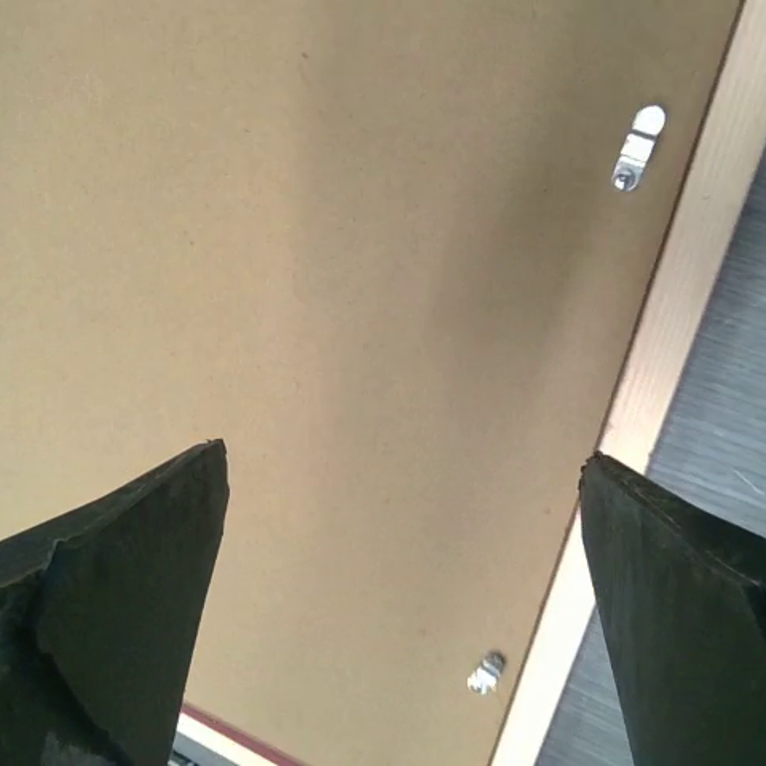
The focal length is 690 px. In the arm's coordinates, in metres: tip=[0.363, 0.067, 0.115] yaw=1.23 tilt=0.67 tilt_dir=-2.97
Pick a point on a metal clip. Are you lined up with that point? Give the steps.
Metal clip: at (648, 123)
Where the gripper would land if it went straight down: (510, 352)
Gap right in the picture ≈ 0.040 m
Gap up in the picture ≈ 0.074 m
Picture right, in the arm's axes = (cos(yaw), sin(yaw)) = (cos(1.23), sin(1.23)) = (0.334, 0.942)
Picture up, in the arm's axes = (-sin(yaw), cos(yaw)) = (-0.942, 0.334)
Move = gap right * picture right + gap up * picture up = 0.040 * (0.334, 0.942) + 0.074 * (-0.942, 0.334) = (-0.056, 0.062) m
Target = tip + move = (0.363, 0.067) + (-0.056, 0.062) = (0.307, 0.129) m
Length of the move = sqrt((-0.056)^2 + 0.062^2) = 0.084 m
Lined up (within 0.02 m)? 0.084 >= 0.02, so no
